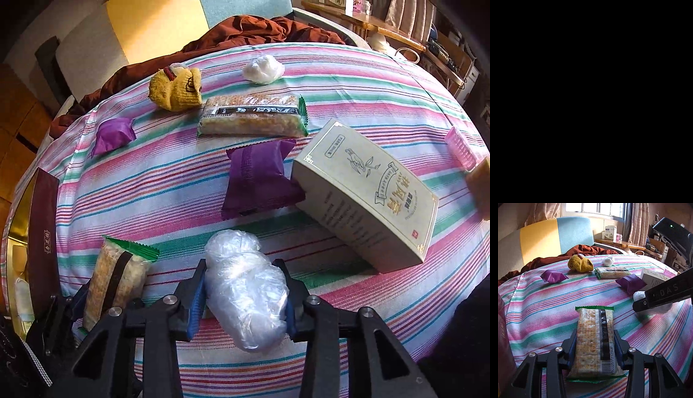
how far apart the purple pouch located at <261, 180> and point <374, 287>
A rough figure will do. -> Estimated: 11 cm.
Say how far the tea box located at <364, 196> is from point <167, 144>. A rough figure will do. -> Estimated: 18 cm.
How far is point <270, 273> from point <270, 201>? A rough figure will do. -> Straight line: 5 cm.
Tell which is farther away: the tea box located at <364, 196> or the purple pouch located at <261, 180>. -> I'd go with the purple pouch.
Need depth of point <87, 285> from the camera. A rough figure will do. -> Around 12 cm.
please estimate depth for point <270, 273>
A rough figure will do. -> 9 cm, roughly.
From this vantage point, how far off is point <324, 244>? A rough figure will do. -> Roughly 12 cm from the viewpoint.
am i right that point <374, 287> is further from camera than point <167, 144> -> no
